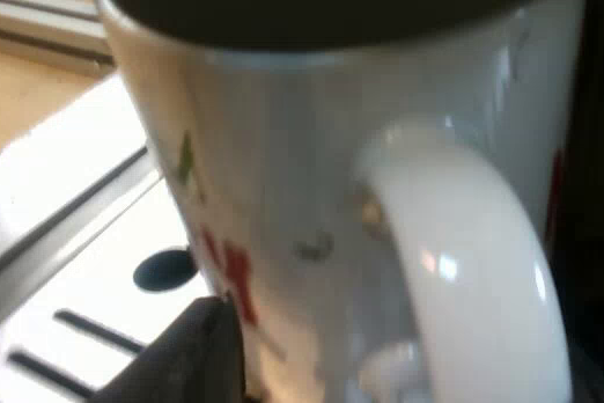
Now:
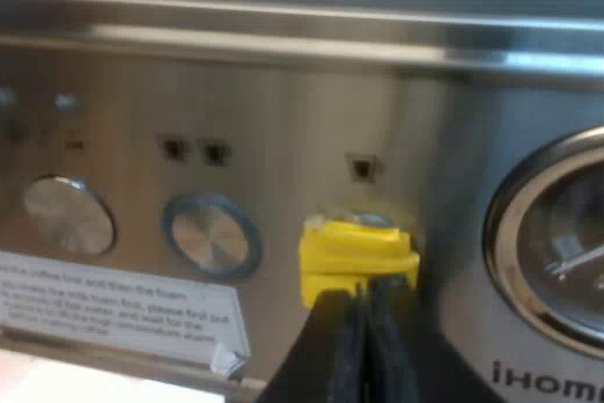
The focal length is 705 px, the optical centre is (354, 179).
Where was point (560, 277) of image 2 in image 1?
out of view
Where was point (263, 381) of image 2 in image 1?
out of view
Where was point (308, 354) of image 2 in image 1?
on the gripper
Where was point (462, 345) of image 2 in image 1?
out of view
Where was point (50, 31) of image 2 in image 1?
out of view
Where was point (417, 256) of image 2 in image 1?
out of view
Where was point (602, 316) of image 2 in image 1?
out of view
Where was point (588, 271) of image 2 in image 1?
out of view
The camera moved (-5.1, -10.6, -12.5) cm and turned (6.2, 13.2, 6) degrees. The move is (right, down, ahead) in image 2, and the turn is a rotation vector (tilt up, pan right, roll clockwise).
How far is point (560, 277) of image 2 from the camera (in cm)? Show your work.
Match in image 1: out of view, so can't triangulate
Depth by eye ≈ 12.4 cm
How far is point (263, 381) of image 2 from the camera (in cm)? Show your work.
Match in image 1: out of view, so can't triangulate
Depth by eye ≈ 15.4 cm
